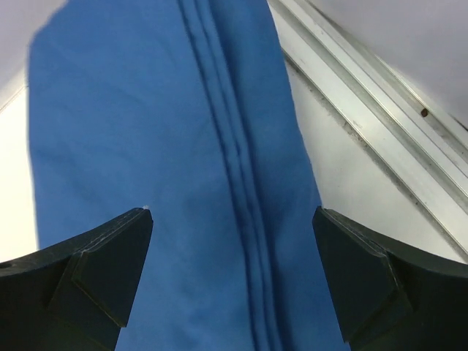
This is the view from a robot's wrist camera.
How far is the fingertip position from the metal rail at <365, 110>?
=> It's 16 cm.
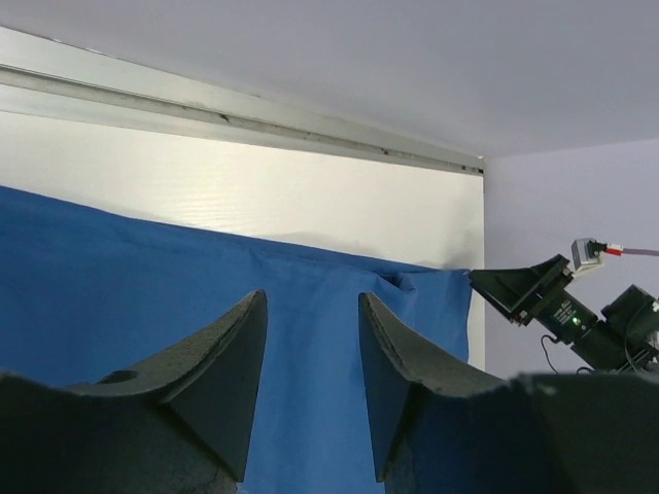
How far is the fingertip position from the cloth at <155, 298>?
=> It's 15 cm.
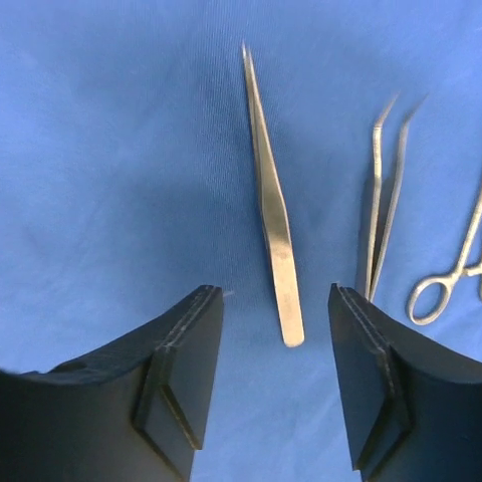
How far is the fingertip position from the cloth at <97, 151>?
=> It's 8 cm.
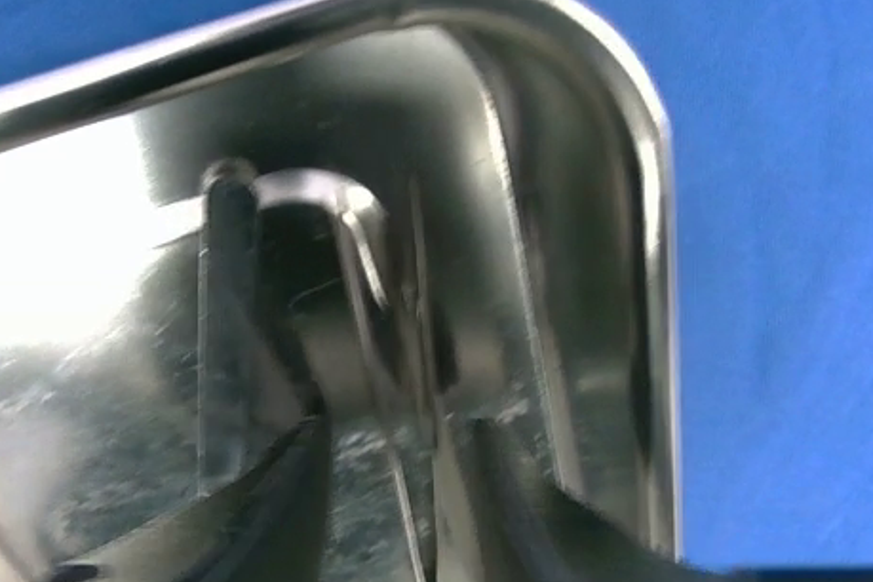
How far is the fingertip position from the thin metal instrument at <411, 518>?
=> It's 3 cm.
